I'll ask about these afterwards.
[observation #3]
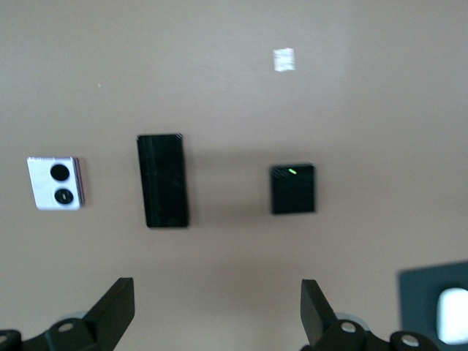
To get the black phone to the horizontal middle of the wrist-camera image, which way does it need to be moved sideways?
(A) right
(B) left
A
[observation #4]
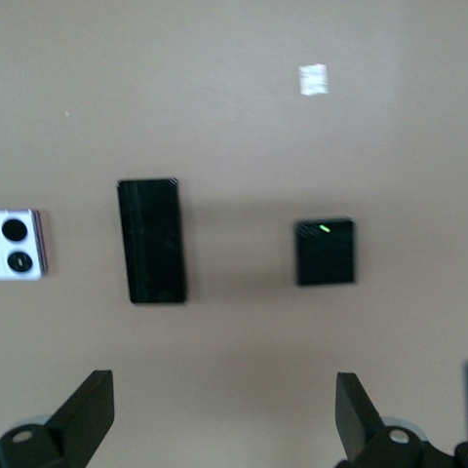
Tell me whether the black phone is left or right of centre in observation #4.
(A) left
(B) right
A
